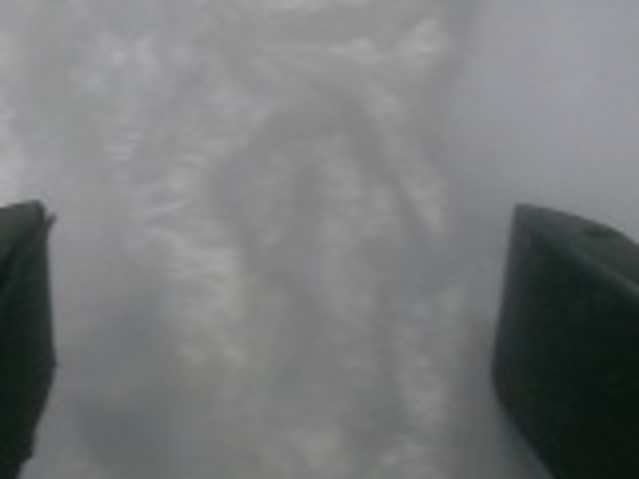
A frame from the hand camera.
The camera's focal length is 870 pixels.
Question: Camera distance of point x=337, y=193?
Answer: Roughly 5.1 in.

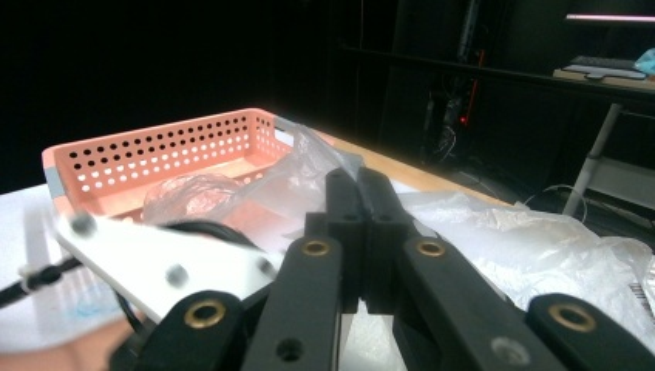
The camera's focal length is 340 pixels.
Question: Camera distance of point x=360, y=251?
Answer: Roughly 3.2 in.

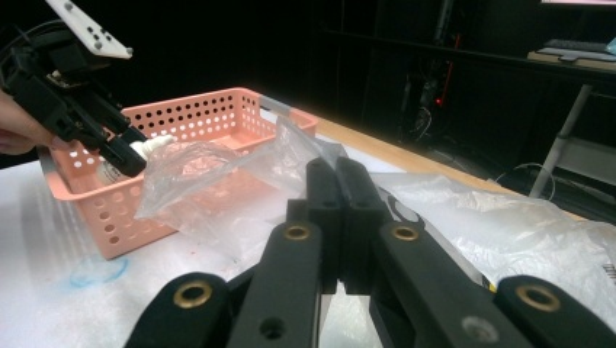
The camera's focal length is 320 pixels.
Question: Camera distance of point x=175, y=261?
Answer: Roughly 12.1 in.

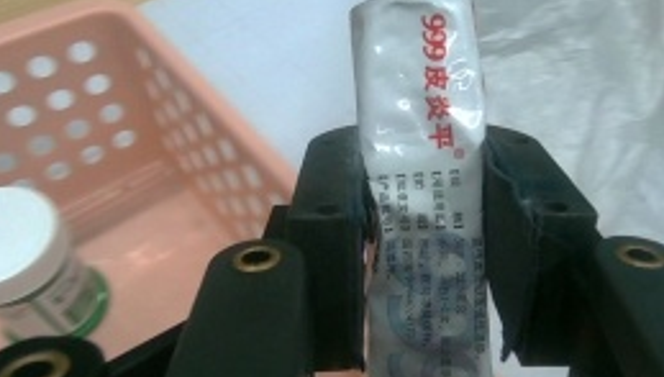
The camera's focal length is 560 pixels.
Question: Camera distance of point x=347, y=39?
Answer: Roughly 13.2 in.

